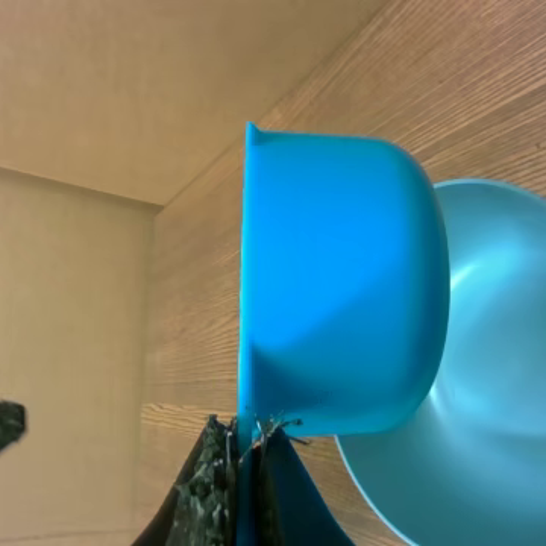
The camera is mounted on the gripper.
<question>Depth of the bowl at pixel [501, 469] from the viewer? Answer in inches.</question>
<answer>10.1 inches</answer>
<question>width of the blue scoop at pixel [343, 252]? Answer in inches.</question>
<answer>1.7 inches</answer>
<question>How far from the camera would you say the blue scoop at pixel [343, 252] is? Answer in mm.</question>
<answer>98 millimetres</answer>
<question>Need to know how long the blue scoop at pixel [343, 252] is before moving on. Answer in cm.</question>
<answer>6.7 centimetres</answer>
